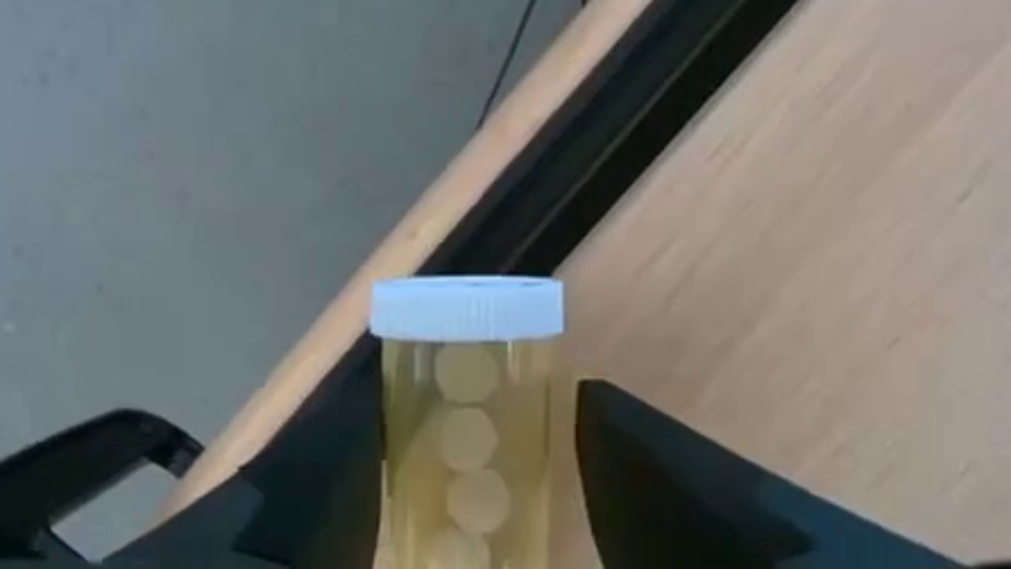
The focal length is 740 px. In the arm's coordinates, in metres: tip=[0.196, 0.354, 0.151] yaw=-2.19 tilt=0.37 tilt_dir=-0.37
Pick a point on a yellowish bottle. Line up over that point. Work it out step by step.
Yellowish bottle: pixel (465, 474)
Spot straight below the gripper: (483, 423)
Gap right in the image ~ -0.003 m
Gap up in the image ~ -0.005 m
Image right, in the arm's axes = (cos(yaw), sin(yaw)) = (cos(-2.19), sin(-2.19)) = (-0.580, -0.814)
Image up, in the arm's axes = (-sin(yaw), cos(yaw)) = (0.814, -0.580)
Move = gap right * image right + gap up * image up = -0.003 * (-0.580, -0.814) + (-0.005) * (0.814, -0.580) = (-0.002, 0.005) m
Goal = tip + move = (0.196, 0.354) + (-0.002, 0.005) = (0.194, 0.359) m
Length of the move = sqrt((-0.002)**2 + 0.005**2) = 0.005 m
Lined up before the move (within 0.02 m)? 0.005 < 0.02, so yes
